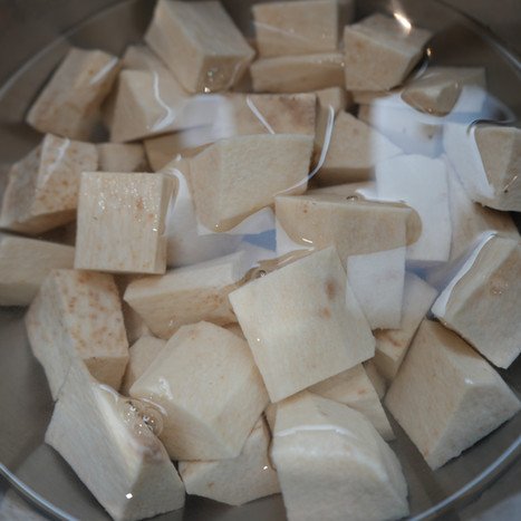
The width across the brown speckled yam piece at x=78, y=327 works out to 0.028 m.
From the image, the width of the white vegetable cube at x=302, y=324 is estimated at 0.037 m.
The z-distance from the camera to the brown speckled yam piece at x=78, y=327 is 0.270 m.
Straight-line distance, the white vegetable cube at x=302, y=324 to the brown speckled yam piece at x=78, y=327: 0.065 m.
